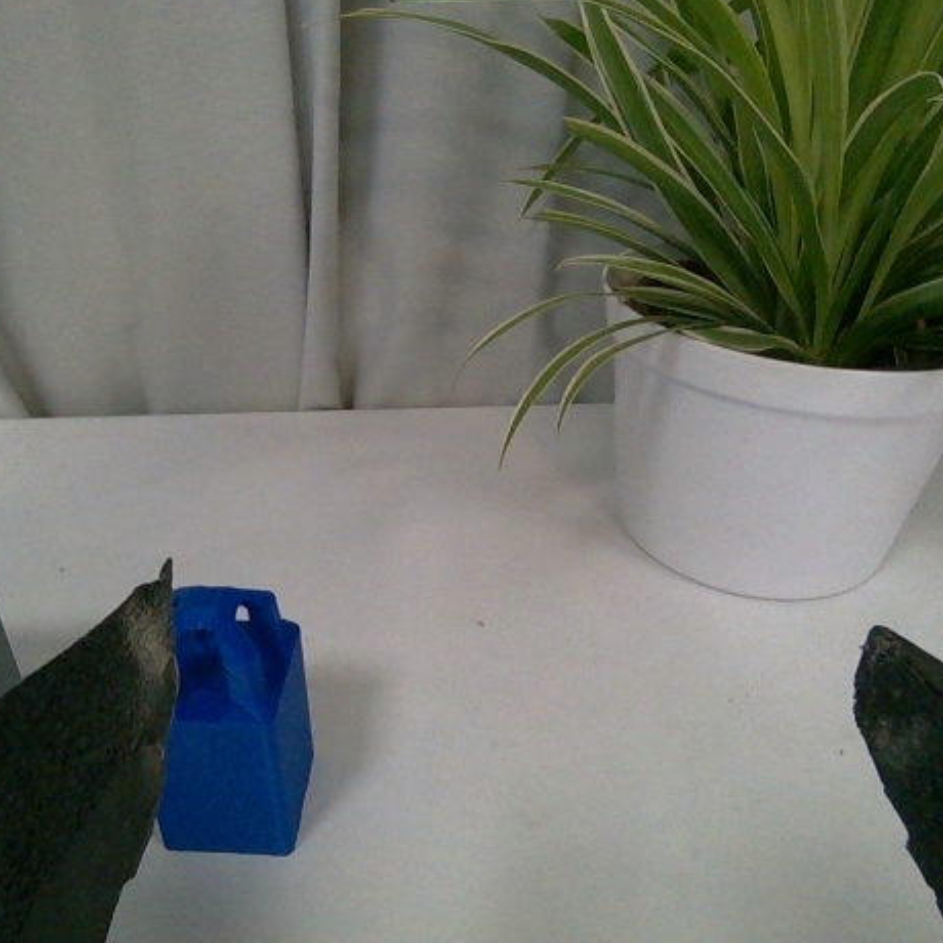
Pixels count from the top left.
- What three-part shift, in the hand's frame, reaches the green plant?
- right: 0.138 m; up: 0.028 m; forward: 0.224 m
